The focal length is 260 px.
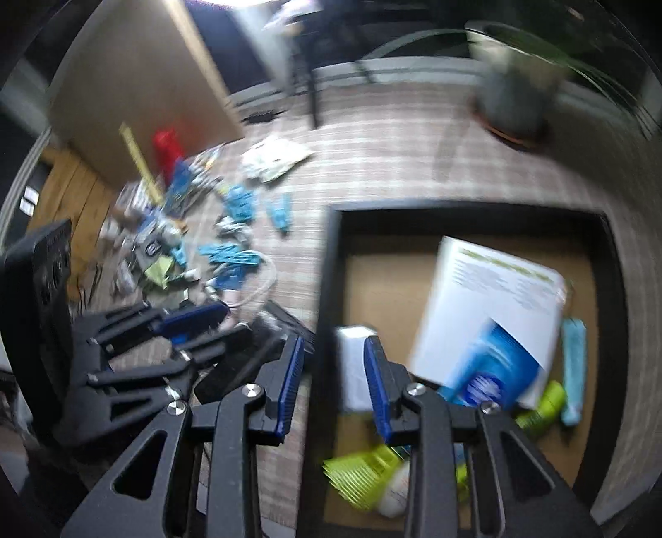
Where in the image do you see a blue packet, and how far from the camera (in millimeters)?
(492,368), 152 millimeters

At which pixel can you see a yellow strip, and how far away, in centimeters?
(137, 162), 37.0 centimeters

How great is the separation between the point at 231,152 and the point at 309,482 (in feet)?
1.568

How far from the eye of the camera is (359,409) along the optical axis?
0.152 meters

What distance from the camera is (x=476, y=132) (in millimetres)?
266

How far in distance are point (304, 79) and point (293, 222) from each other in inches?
12.08

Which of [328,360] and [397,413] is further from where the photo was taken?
[328,360]

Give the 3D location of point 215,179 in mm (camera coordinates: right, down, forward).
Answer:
(-191, -157, 373)

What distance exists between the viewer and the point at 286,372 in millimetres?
90

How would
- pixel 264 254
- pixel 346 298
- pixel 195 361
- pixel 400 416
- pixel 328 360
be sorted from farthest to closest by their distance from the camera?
pixel 264 254
pixel 346 298
pixel 328 360
pixel 195 361
pixel 400 416

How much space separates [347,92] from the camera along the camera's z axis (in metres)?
0.356

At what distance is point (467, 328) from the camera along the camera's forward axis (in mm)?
174

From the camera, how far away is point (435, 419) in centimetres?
6.3

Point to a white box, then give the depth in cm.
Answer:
(352, 373), 16.1 cm

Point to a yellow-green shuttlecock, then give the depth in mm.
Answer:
(360,468), 166 mm

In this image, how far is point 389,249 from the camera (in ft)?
0.816

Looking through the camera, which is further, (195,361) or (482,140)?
(482,140)

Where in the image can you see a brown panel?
[137, 83]

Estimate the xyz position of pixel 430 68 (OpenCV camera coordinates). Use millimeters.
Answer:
(171, -354, 308)

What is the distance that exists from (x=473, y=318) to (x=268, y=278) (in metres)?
0.216

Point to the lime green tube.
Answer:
(542, 408)

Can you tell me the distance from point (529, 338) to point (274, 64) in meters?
0.548

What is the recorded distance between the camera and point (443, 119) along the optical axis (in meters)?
0.286
